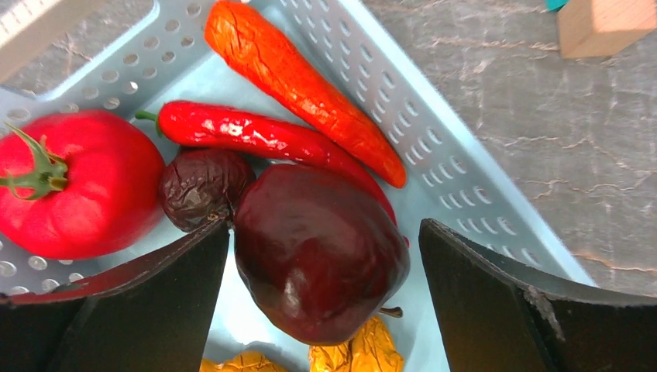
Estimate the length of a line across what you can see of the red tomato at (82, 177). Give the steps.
Physical size ~ 7.3 cm
Edge pixels: (82, 111), (82, 258)
Apparent size = 258 - 111 = 147 px
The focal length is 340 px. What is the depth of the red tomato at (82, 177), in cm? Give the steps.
Distance from the camera = focal length * physical size / apparent size = 340 * 7.3 / 147 = 16.9 cm
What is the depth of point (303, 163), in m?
0.179
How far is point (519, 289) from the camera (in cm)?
7.4
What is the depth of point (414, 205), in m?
0.198
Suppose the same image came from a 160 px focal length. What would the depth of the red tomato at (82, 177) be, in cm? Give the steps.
Distance from the camera = focal length * physical size / apparent size = 160 * 7.3 / 147 = 7.9 cm
